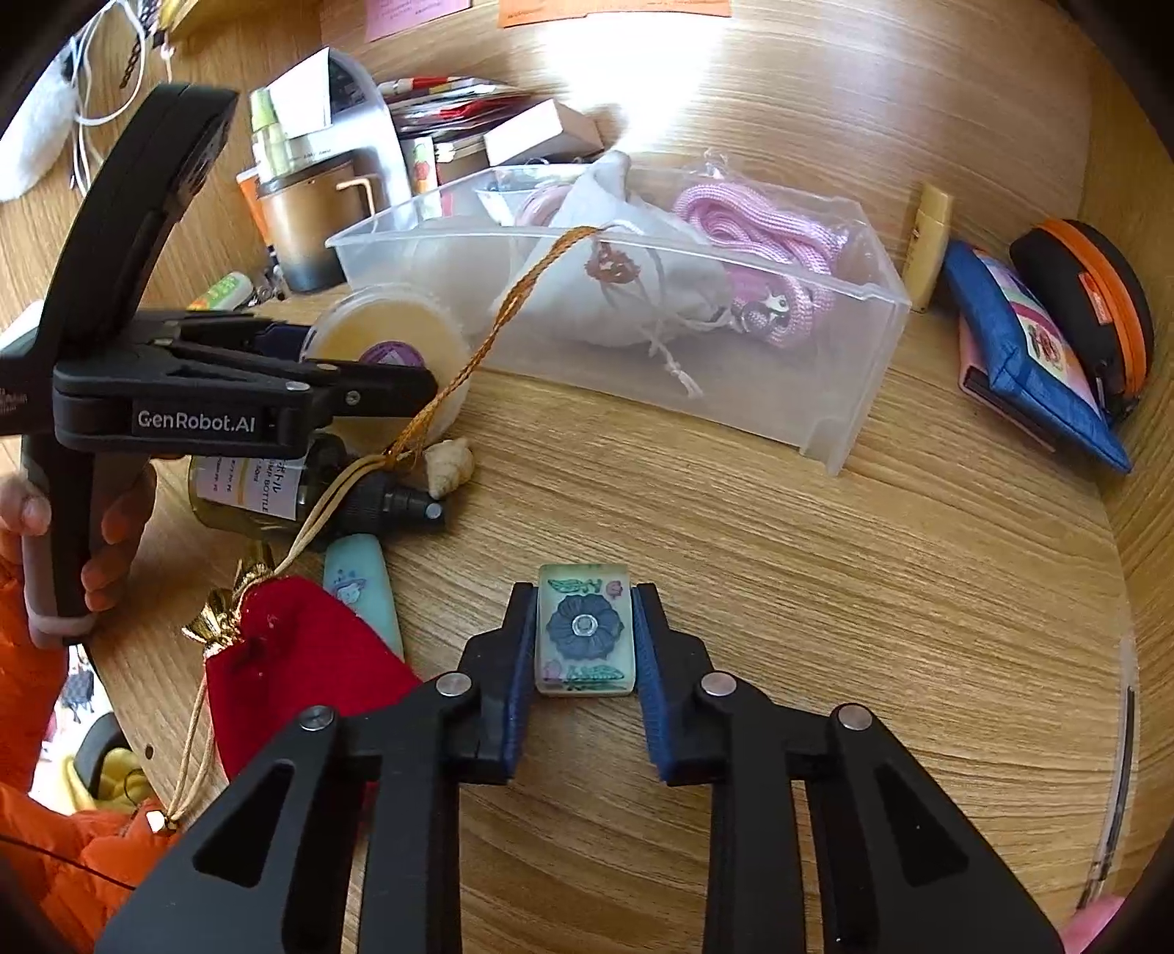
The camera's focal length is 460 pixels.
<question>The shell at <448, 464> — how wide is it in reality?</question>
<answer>1.9 cm</answer>
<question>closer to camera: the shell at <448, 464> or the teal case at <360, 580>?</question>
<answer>the teal case</answer>
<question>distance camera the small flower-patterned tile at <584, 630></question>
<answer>11.3 cm</answer>
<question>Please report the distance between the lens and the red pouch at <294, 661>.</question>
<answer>9.9 cm</answer>
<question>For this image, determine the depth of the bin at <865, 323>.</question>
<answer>11.3 cm</answer>
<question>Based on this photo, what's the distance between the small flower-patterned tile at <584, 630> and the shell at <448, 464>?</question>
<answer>7.9 cm</answer>
